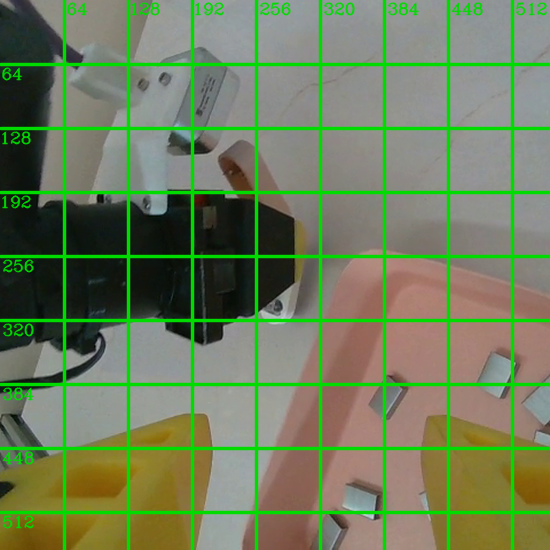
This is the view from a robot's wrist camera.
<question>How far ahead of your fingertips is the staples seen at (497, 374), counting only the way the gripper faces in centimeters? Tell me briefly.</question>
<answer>I'd say 9.4 cm.</answer>
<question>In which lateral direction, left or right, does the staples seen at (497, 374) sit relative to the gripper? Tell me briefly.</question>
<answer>My answer: right.</answer>
